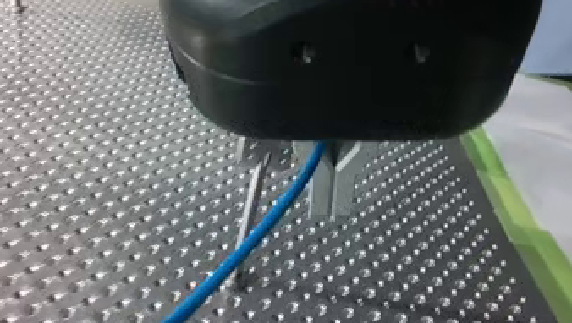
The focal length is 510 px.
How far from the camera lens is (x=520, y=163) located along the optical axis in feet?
1.99

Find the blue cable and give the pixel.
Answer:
(268, 225)

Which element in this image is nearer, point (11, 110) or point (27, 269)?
point (27, 269)

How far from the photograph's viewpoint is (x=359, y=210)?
0.46 m

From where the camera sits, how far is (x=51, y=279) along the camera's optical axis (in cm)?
32.7

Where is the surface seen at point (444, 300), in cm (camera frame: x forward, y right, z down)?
(38.9, 12.1, 10.6)

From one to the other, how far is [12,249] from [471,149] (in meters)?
0.48

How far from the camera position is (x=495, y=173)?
566 mm

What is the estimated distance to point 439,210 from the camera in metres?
0.48

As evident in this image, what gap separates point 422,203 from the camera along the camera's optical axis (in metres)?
0.49

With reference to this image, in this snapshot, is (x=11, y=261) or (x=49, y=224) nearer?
(x=11, y=261)

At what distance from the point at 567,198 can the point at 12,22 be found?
66.3 cm

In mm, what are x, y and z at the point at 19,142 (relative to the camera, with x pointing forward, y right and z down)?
(432, -221, -15)

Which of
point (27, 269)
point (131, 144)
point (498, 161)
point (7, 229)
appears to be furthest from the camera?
point (498, 161)

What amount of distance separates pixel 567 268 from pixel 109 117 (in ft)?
1.45

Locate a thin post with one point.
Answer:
(246, 229)

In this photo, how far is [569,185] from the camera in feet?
1.94

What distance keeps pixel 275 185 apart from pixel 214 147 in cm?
7.3

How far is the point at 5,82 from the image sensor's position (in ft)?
1.65
